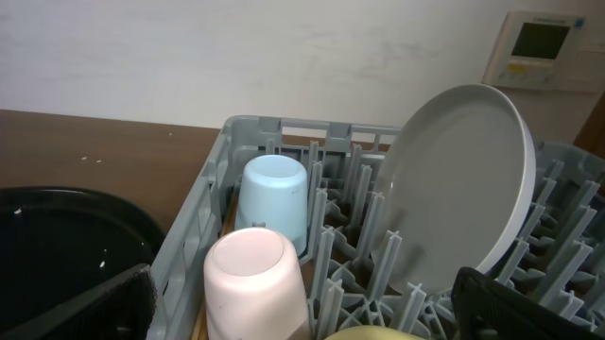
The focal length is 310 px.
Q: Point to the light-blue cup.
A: (274, 204)
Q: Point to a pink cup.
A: (255, 282)
